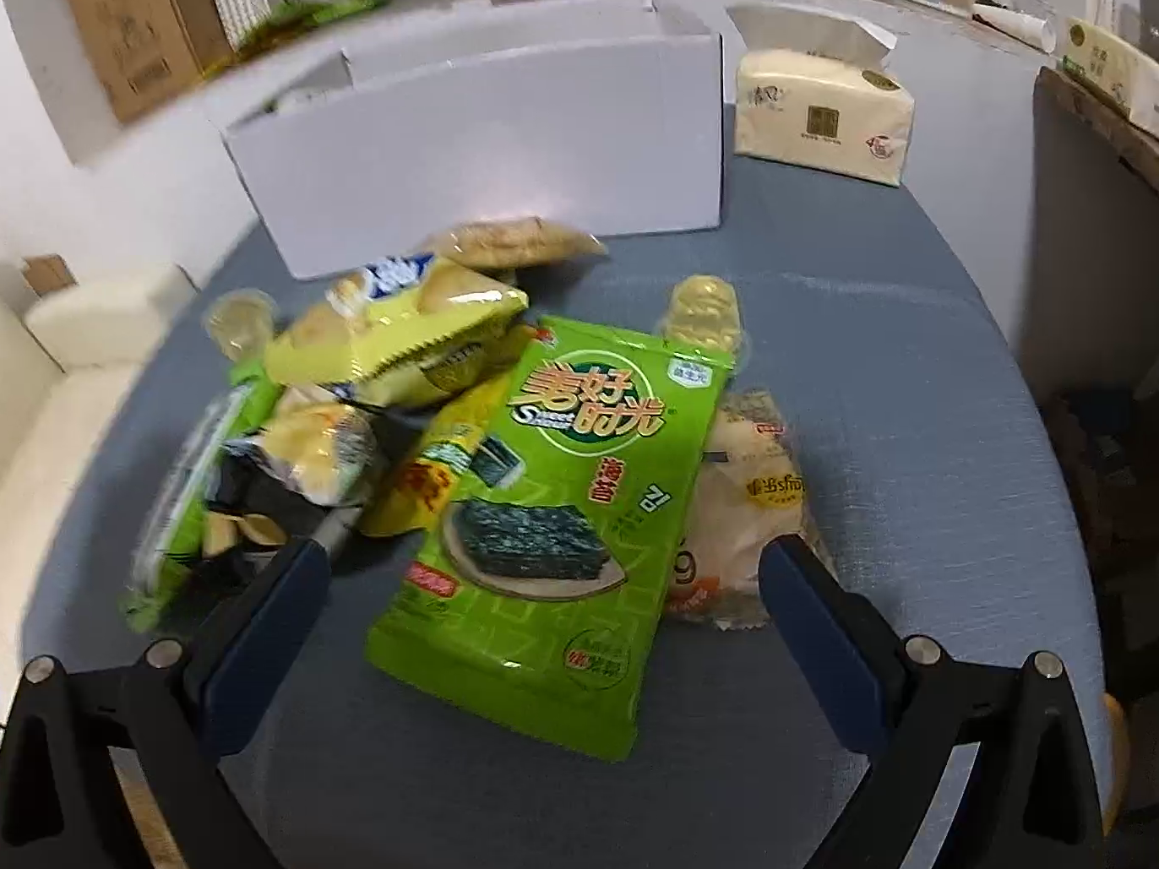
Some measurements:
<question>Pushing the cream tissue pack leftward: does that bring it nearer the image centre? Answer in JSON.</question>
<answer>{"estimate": "yes"}</answer>
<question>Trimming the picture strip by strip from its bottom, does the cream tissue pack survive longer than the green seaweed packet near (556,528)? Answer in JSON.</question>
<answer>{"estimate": "yes"}</answer>
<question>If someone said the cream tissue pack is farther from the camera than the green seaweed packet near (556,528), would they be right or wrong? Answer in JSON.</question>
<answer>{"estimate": "right"}</answer>
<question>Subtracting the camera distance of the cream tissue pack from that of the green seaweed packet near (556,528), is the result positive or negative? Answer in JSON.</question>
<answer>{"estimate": "negative"}</answer>
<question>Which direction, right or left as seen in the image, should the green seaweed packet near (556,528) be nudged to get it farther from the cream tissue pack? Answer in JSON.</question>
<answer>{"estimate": "left"}</answer>
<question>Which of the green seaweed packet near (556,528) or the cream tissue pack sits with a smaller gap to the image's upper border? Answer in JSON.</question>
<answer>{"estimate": "the cream tissue pack"}</answer>
